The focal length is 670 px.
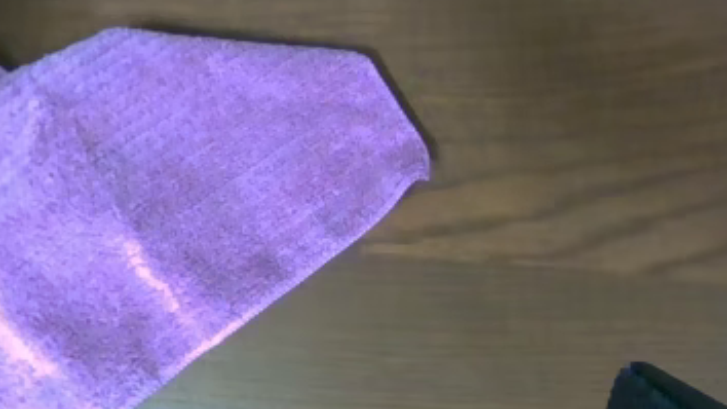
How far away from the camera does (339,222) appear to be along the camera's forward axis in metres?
0.338

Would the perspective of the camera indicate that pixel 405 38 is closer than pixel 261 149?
No

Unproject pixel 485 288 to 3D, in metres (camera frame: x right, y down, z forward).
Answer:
(0.060, 0.042, 0.347)

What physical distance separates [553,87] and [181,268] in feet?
0.708

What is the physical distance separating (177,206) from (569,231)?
0.653ft

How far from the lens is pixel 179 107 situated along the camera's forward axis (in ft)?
1.083

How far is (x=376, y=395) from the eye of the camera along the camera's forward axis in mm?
336

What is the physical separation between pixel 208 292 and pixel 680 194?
245mm

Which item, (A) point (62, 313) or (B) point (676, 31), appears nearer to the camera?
(A) point (62, 313)

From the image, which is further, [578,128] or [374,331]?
[578,128]

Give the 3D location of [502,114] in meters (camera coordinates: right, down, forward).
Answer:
(0.072, -0.048, 0.361)

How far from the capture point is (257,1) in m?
0.362

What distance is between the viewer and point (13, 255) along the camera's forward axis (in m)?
0.311

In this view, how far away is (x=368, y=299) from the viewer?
34.3cm

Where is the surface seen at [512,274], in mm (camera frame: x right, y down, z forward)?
(74, 35, 349)

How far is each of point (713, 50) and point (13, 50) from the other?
0.382 m

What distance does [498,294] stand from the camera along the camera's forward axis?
347mm

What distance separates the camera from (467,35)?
1.203 ft

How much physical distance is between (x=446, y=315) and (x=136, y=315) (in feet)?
0.504

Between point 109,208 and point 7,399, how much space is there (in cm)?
10.6

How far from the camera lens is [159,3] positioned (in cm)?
35.8
